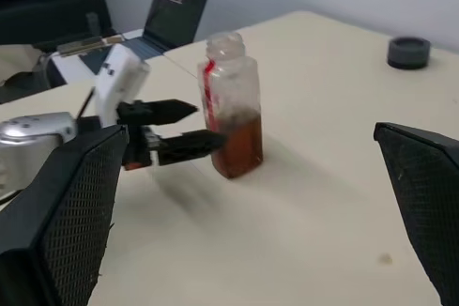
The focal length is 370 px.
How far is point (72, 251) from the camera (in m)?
0.066
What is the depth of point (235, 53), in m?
0.351
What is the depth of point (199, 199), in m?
0.387
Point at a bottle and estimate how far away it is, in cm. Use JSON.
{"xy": [229, 77], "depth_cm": 34.7}
